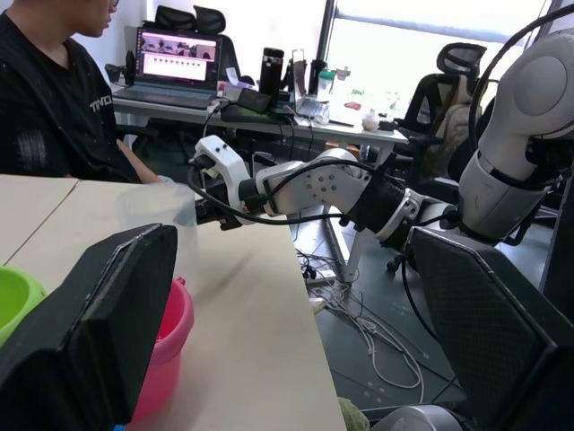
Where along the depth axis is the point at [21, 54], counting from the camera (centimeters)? 80.0 cm
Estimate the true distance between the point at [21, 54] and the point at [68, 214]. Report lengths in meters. 0.499 m
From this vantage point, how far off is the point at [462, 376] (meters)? 0.077 m
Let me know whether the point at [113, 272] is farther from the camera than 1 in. Yep
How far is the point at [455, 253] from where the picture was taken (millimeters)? 80 mm
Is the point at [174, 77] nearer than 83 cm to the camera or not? Nope
